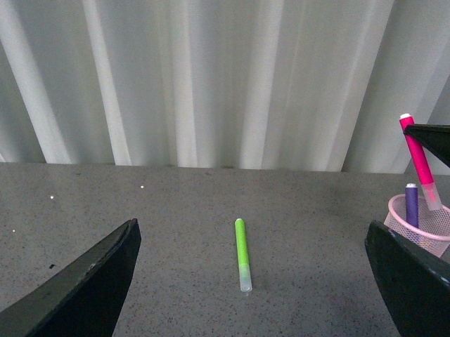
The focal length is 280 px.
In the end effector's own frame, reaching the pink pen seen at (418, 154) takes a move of 21.5 cm right, 7.4 cm down and 21.2 cm forward.
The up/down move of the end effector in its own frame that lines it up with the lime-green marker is 24.7 cm down.
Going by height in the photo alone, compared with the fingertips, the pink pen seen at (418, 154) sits higher.
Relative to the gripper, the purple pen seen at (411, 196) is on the right.
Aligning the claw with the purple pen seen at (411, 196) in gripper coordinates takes 26.4 cm right and 16.4 cm down.
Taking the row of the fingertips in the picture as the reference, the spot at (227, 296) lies below it.
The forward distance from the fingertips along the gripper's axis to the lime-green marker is 25.5 cm.
